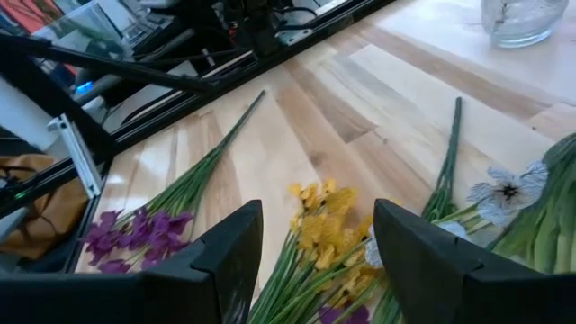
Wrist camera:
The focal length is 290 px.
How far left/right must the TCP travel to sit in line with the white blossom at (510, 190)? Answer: 95 millimeters right
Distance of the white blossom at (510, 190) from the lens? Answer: approx. 139 millimeters
